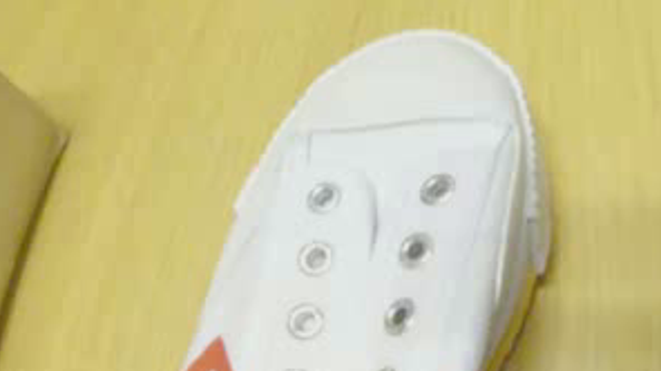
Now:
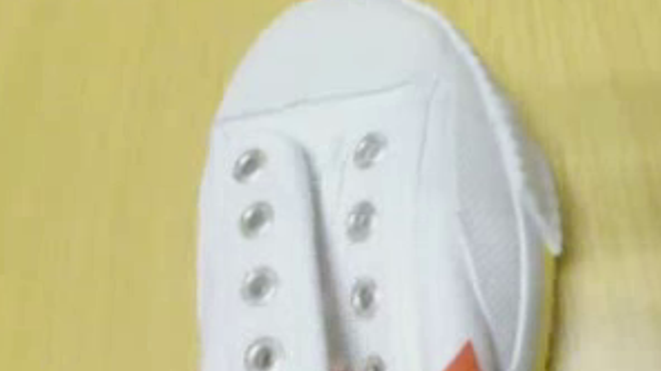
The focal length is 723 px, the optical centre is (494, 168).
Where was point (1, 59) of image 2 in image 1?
out of view
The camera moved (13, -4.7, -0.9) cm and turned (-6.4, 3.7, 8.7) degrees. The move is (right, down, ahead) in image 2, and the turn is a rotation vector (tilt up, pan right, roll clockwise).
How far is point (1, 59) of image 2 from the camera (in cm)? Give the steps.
Same point in image 1: out of view, so can't triangulate
Estimated depth ~ 29.6 cm
